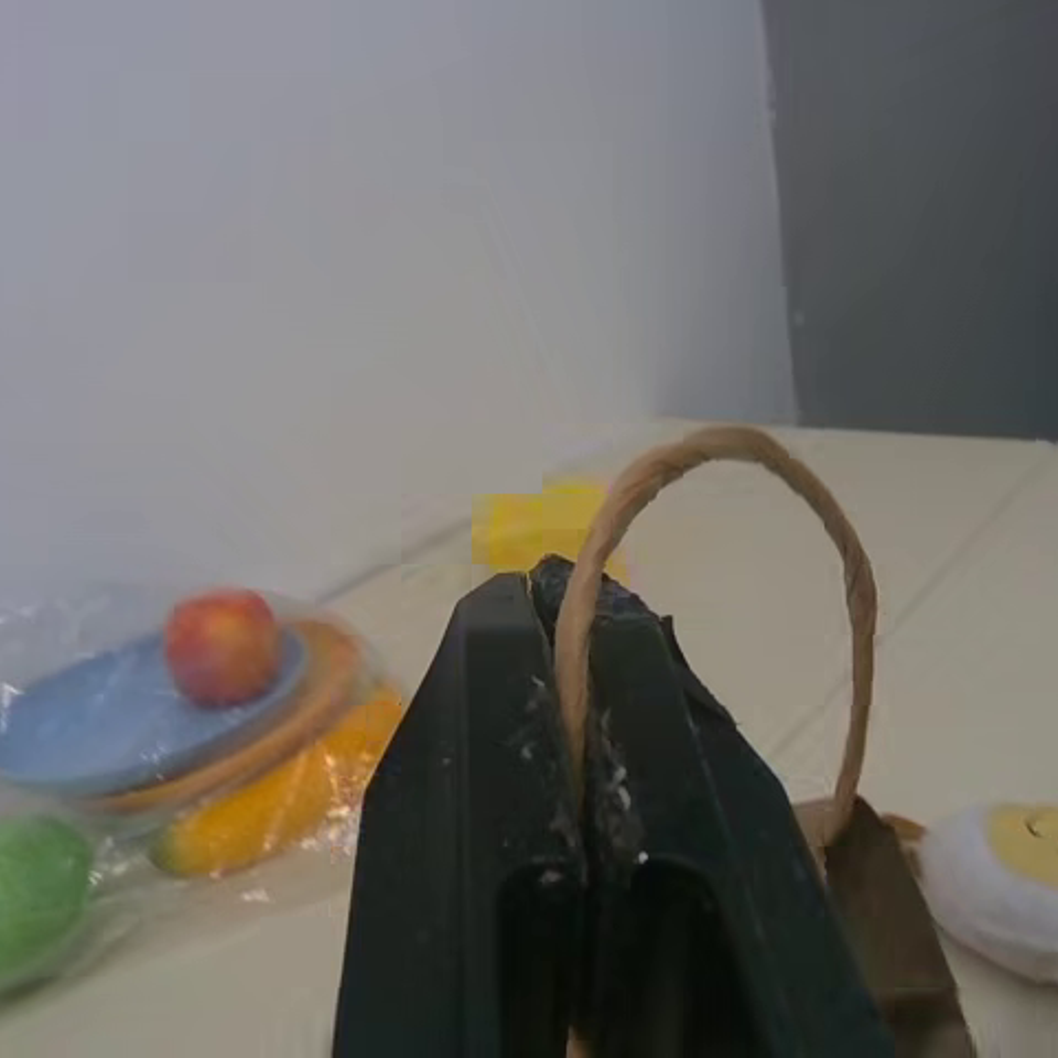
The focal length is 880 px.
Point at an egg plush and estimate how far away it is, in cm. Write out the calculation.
Pixel: (1023, 880)
Opposite edges: (1046, 805), (1046, 981)
Span in the image = 981 - 805 = 176 px
Actual span: about 5.6 cm
Depth = focal length * actual span / span in the image = 880 * 5.6 / 176 = 28.0 cm
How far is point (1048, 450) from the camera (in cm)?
66.4
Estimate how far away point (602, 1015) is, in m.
0.062
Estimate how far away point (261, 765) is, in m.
0.443
